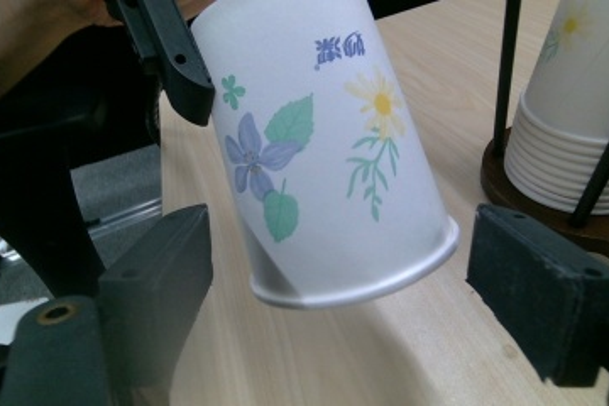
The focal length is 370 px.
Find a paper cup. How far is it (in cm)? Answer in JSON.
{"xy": [352, 232], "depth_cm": 9.9}
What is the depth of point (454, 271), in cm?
19.2
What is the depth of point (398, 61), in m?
0.372
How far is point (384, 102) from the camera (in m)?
0.103
